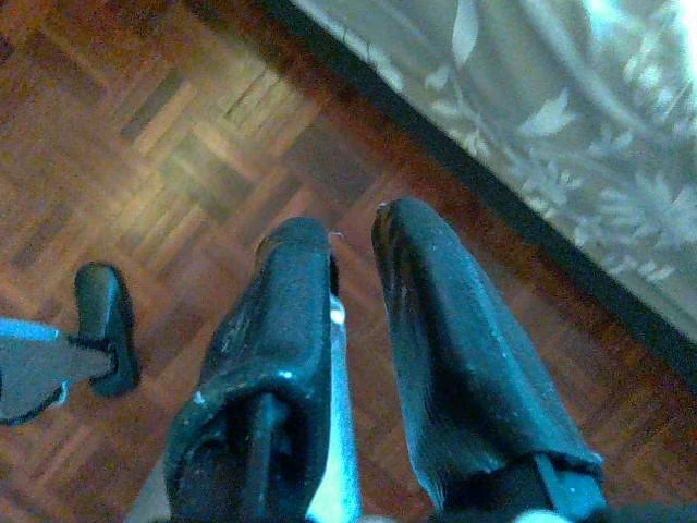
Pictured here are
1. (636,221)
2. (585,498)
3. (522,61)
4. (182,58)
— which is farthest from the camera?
(182,58)

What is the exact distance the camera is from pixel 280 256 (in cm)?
7.1

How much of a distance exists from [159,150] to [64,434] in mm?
477

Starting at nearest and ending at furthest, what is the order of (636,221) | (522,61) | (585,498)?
(585,498)
(522,61)
(636,221)

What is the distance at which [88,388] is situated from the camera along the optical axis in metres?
0.685

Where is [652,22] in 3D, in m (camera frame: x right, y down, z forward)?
(0.171, -0.130, 0.243)

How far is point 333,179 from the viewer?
2.177 feet

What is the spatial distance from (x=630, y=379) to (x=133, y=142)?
0.866m

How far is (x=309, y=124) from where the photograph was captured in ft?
2.145

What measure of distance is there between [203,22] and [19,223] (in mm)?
418

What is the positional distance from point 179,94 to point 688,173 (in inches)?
24.76

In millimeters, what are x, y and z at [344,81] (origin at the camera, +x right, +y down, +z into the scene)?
(-5, -256, 640)

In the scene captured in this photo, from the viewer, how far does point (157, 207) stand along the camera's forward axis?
666 mm

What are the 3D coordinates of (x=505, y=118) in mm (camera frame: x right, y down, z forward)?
(142, -123, 391)

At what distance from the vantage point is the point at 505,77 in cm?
34.3

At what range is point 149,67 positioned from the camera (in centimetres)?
64.5

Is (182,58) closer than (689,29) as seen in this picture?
No

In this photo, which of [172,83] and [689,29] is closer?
[689,29]

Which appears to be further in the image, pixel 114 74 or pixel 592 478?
pixel 114 74

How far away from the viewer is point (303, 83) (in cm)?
64.4

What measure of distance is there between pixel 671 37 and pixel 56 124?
74.8 cm

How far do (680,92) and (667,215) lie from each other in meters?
0.135

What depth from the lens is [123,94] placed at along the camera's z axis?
650 mm
